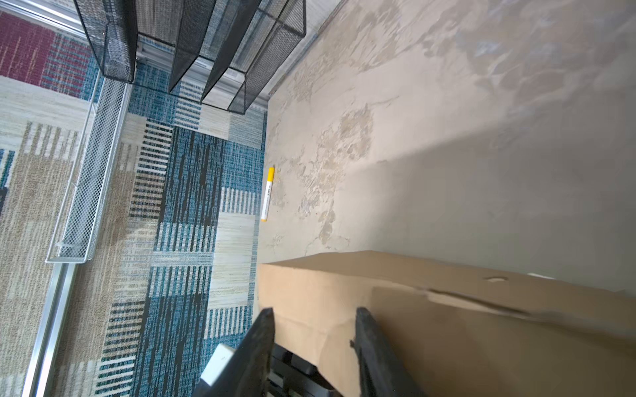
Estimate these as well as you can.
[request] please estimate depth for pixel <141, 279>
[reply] 0.552 m
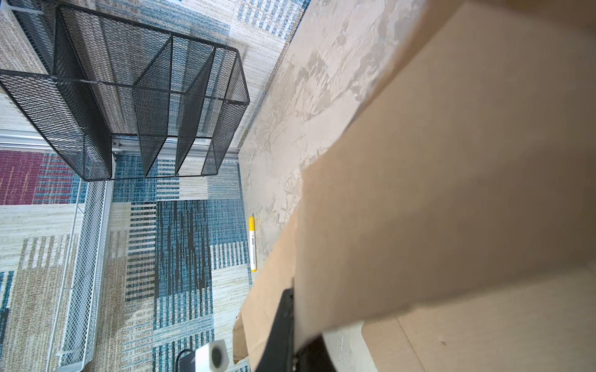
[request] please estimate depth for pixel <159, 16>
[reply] 0.367 m
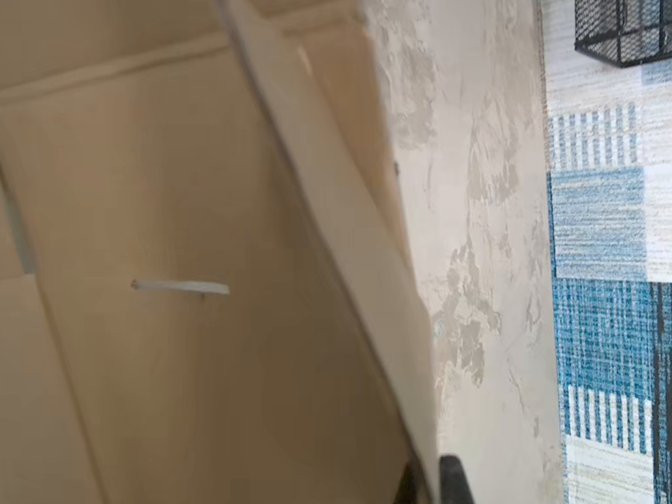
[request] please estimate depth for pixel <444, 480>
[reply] 0.083 m
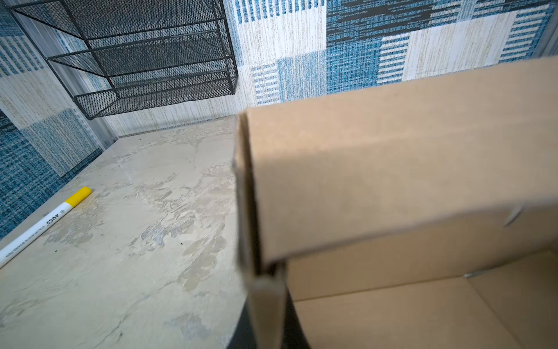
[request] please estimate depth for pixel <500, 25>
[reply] 0.480 m
